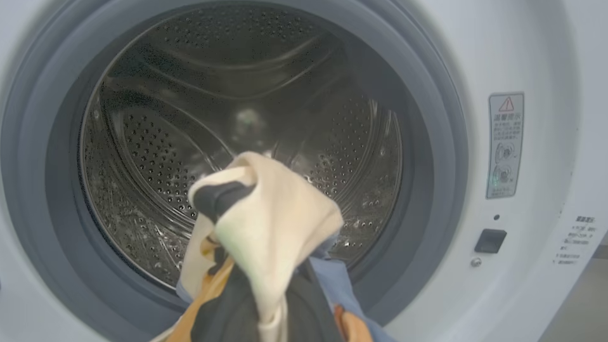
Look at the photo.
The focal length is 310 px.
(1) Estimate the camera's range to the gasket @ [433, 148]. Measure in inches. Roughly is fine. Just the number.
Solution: 9
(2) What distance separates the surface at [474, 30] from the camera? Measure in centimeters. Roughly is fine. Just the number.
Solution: 20
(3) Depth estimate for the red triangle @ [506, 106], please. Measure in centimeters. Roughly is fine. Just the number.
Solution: 22
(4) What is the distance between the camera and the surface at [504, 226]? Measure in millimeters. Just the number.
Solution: 262
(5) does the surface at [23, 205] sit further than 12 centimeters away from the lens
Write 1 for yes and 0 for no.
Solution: 1
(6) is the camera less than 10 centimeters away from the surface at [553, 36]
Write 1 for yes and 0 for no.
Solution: 0
